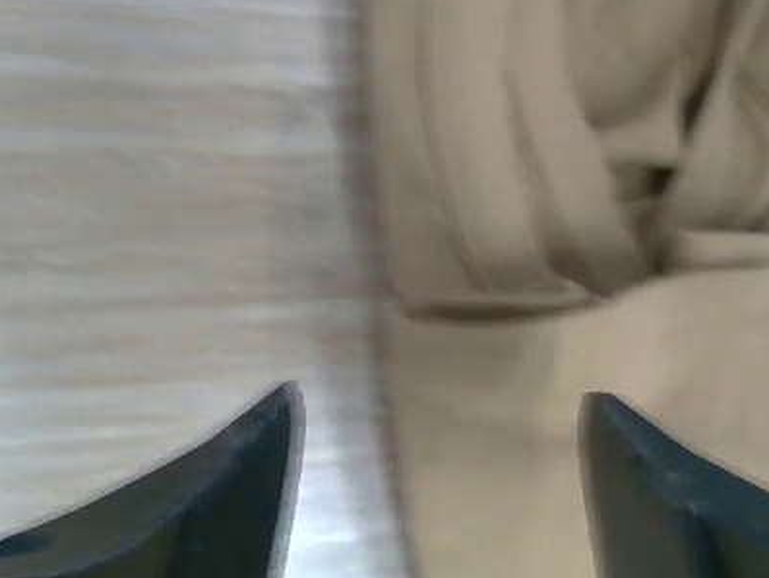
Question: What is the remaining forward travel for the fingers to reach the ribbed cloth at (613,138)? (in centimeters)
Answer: Still 9.4 centimeters.

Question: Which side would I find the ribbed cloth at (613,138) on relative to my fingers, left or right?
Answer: My answer: right.

